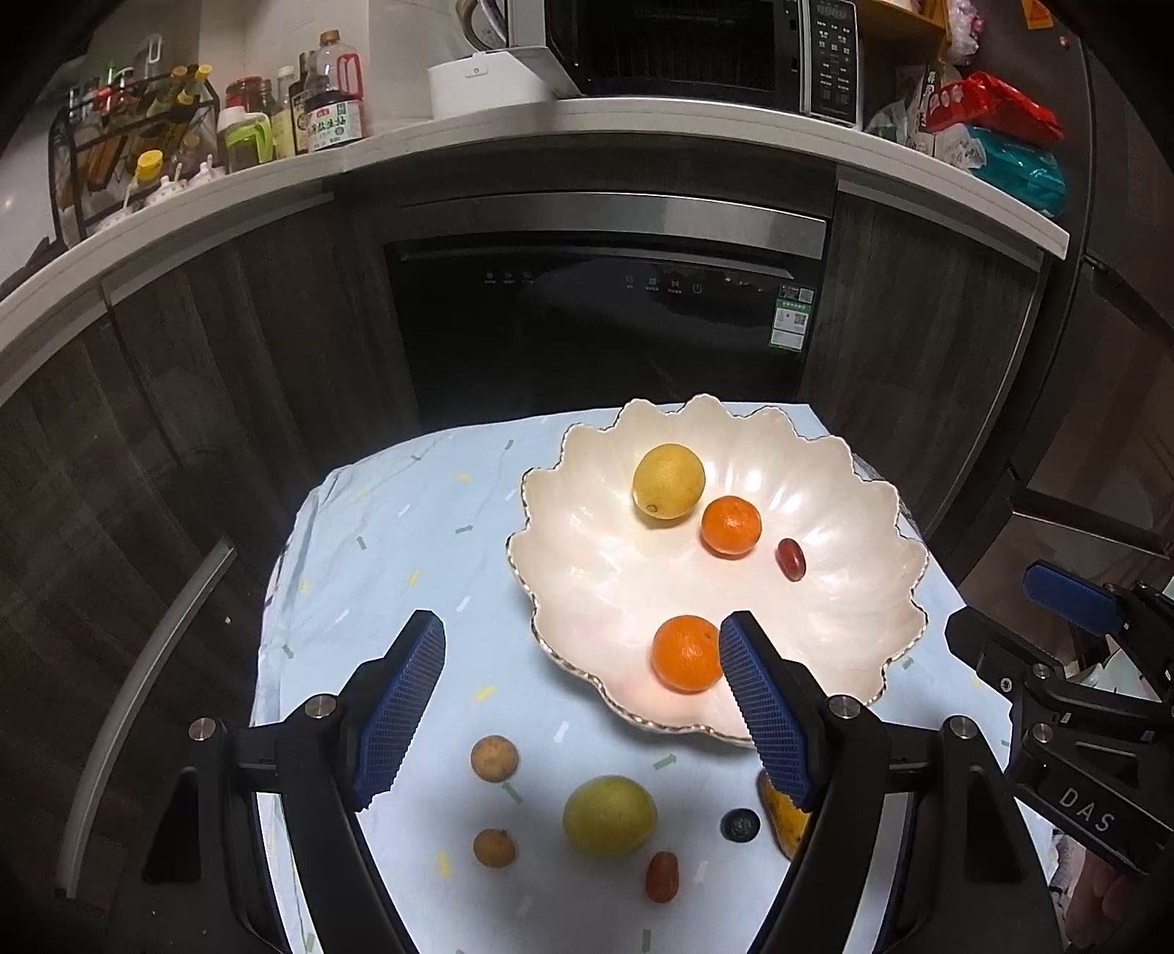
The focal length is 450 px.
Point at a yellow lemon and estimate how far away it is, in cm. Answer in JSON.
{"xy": [668, 481], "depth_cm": 32.0}
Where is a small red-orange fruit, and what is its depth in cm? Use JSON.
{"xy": [662, 875], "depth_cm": 16.6}
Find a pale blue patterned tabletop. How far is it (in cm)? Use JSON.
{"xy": [412, 529], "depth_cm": 35.6}
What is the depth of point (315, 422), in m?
0.55
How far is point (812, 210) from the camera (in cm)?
36.8
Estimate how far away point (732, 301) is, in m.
0.48
